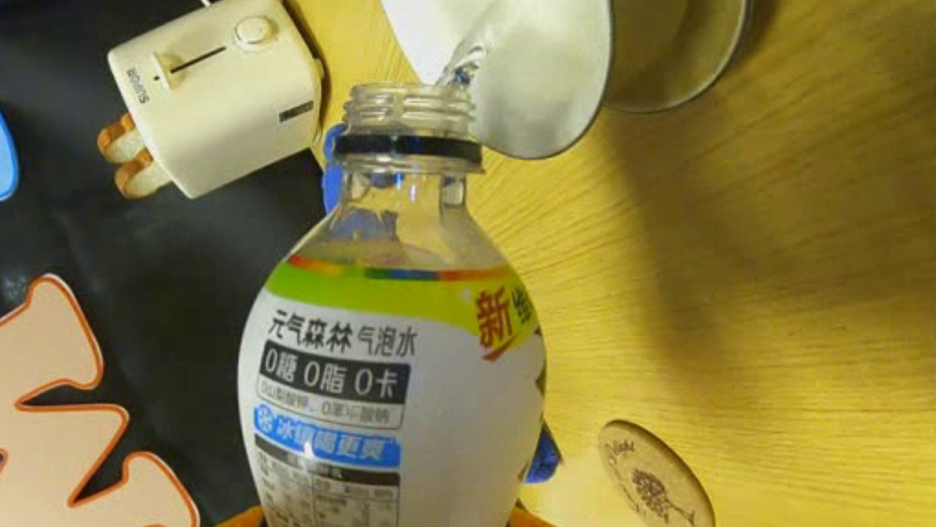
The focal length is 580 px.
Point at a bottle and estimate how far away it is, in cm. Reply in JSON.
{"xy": [395, 347], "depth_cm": 8.5}
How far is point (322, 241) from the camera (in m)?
0.101
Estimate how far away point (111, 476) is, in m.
0.532
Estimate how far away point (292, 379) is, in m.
0.089
